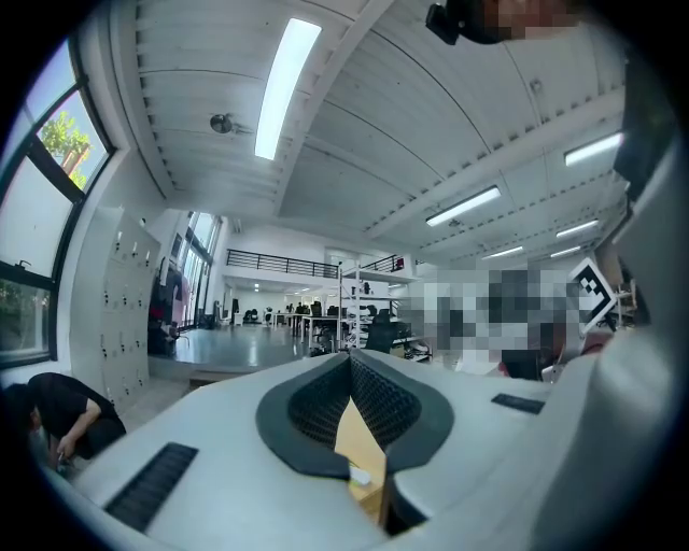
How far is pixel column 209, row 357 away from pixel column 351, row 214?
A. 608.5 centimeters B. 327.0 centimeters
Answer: B
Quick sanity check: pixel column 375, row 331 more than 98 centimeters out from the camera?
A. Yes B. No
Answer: A
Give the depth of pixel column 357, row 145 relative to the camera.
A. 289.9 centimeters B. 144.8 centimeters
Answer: B
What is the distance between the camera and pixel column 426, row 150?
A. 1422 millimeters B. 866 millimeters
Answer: A
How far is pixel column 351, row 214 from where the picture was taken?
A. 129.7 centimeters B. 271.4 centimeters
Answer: B
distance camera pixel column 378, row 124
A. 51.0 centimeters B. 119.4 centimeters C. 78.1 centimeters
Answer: B
